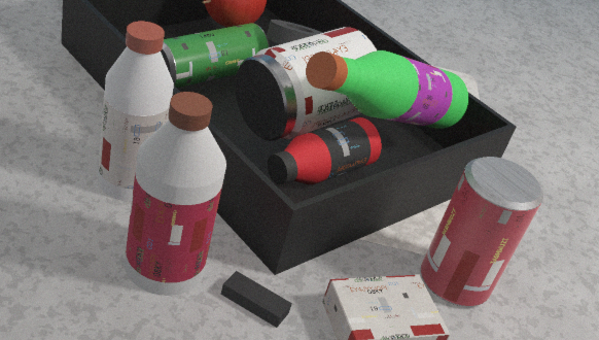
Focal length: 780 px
How far back from the lens is the box @ (384, 318)? Use a full sentence. Answer: The estimated depth of the box @ (384, 318) from the camera is 24.4 inches.
how much further back is the spot at (77, 35) compared to the spot at (222, 176)
Use a full sentence. Answer: From the camera, the spot at (77, 35) is more distant than the spot at (222, 176) by 10.3 inches.
Please tell me whether the can @ (211, 53) or the bottle @ (175, 200) is farther from the camera. Use a full sentence. Answer: Between the can @ (211, 53) and the bottle @ (175, 200), the object deeper in the scene is the can.
When you look at this photo, can you tell me which of the two, the spot at (530, 227) or the spot at (201, 157), is positioned farther away from the camera that took it? Use a full sentence. Answer: Measured from the camera, the farther of the spot at (530, 227) and the spot at (201, 157) is the spot at (530, 227).
What distance separates the bottle @ (175, 200) from the spot at (201, 157)? Use a full sentence. Answer: The vector from the bottle @ (175, 200) to the spot at (201, 157) has a length of 1.5 inches.
Work out how far the spot at (297, 150) is from the camera's viewpoint. Use a full sentence. Answer: The range from the camera to the spot at (297, 150) is 29.2 inches.
What's the length of the vector from the can @ (211, 53) to the box @ (384, 318)? Use a full sentence. Answer: The segment joining the can @ (211, 53) and the box @ (384, 318) has a length of 14.5 inches.
Depth estimate for the spot at (156, 200), please. Use a full sentence. Answer: The spot at (156, 200) sits 22.3 inches from the camera.
